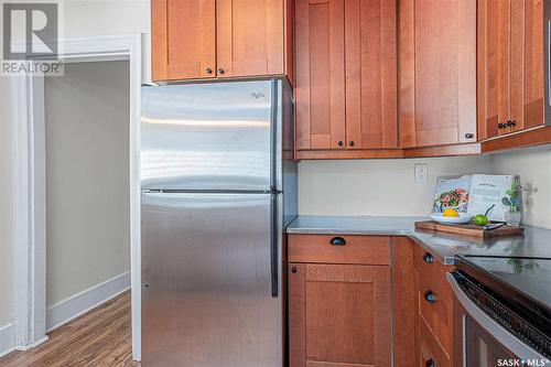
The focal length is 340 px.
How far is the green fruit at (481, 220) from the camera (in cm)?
174.8
